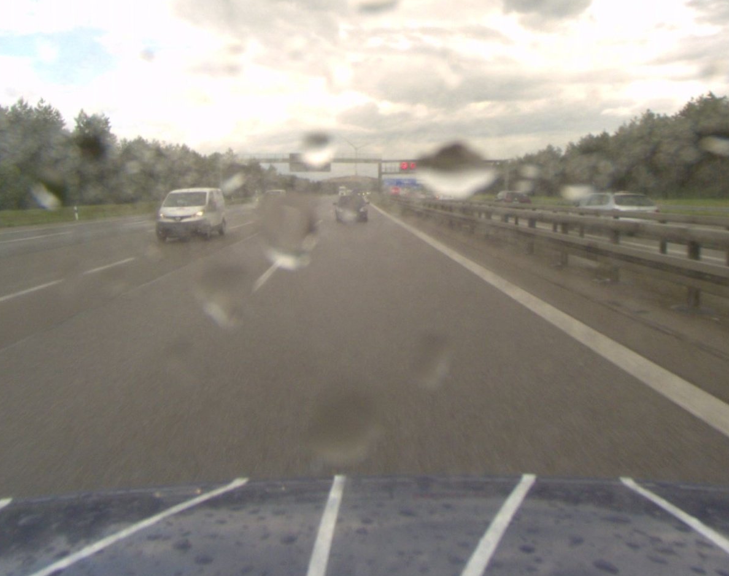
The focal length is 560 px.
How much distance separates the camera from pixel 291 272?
11.6 meters

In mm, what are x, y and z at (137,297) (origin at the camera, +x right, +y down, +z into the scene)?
(-3781, 112, 9225)

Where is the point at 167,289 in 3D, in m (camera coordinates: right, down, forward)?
(-3.49, -0.02, 9.76)

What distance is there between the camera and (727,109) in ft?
244

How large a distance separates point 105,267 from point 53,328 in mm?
6191

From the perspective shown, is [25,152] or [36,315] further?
[25,152]

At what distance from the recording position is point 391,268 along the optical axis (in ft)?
39.3

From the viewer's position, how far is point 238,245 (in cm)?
1747

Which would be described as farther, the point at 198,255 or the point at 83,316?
the point at 198,255

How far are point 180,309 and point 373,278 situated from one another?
12.9 ft

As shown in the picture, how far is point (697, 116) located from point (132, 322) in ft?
285

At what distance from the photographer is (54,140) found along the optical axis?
55730 mm

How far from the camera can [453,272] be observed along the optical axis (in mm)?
11322

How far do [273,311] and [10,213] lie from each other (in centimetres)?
4265

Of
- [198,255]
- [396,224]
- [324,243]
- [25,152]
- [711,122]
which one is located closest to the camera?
[198,255]

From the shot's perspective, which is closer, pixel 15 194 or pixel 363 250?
pixel 363 250

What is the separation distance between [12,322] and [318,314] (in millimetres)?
4267

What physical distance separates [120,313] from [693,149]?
85.9 metres

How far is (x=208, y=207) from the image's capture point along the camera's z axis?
61.6 ft

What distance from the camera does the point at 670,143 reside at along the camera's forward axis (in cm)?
7805

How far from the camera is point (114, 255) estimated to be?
622 inches

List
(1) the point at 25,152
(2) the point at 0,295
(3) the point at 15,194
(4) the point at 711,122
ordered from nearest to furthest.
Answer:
1. (2) the point at 0,295
2. (3) the point at 15,194
3. (1) the point at 25,152
4. (4) the point at 711,122

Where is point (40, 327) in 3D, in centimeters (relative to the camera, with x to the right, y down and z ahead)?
(-424, 48, 725)
